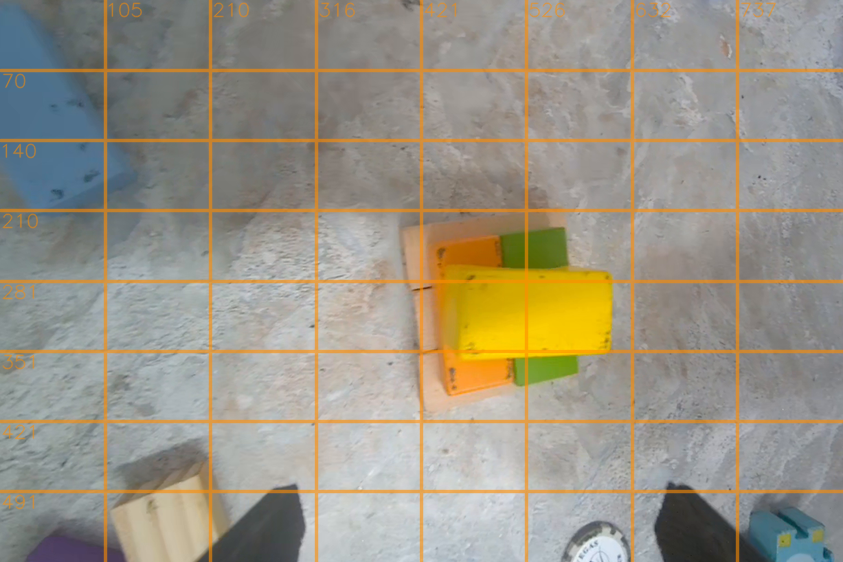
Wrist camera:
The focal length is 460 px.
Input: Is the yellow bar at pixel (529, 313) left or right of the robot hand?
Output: right
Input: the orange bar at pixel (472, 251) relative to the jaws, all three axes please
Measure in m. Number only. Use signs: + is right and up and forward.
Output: (+0.00, +0.00, +0.10)
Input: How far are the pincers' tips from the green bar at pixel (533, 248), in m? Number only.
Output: 0.11
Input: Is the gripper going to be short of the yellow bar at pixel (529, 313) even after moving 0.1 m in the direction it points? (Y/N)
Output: N
